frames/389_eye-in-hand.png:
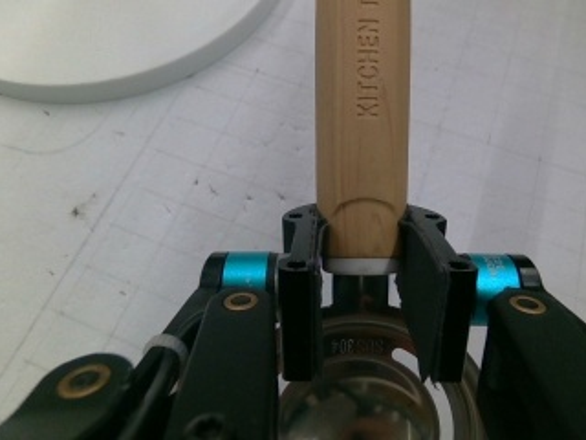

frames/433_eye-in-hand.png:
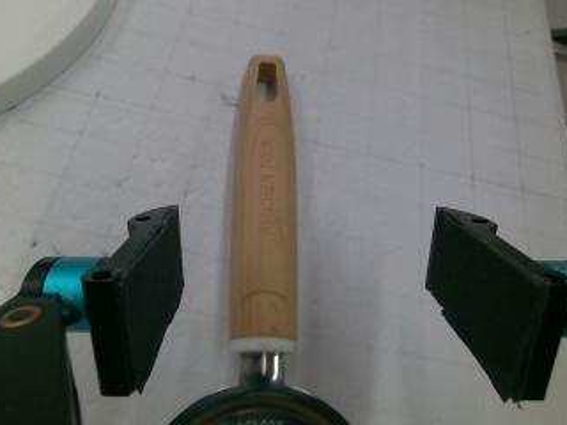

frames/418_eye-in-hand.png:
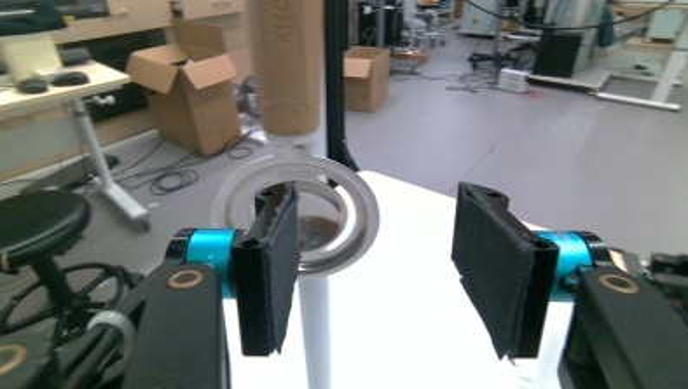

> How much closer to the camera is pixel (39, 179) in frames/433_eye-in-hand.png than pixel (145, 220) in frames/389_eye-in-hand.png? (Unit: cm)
3.4 cm.
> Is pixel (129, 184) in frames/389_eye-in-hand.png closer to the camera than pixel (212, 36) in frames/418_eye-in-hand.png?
Yes.
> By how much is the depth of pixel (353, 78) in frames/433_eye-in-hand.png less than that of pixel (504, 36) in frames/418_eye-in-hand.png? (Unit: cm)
413.8 cm.
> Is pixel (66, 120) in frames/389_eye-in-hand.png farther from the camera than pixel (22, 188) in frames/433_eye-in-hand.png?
Yes.
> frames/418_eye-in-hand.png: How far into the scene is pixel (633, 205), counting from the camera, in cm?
~172.0 cm.
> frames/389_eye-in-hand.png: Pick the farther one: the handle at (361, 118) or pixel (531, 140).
Pixel (531, 140).
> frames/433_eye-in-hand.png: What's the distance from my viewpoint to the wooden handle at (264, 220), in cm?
~12.9 cm.
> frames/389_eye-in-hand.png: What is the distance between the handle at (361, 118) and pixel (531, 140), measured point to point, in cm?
~14.1 cm.
